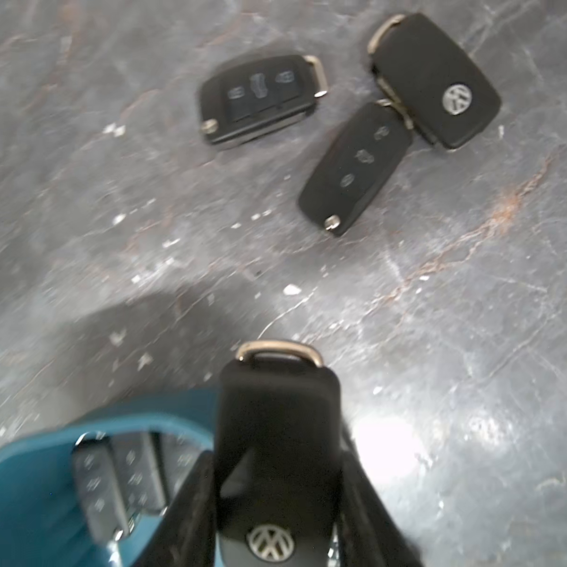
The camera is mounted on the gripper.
At its longest, the black car key @ (426, 72) measures roughly 2.7 in.
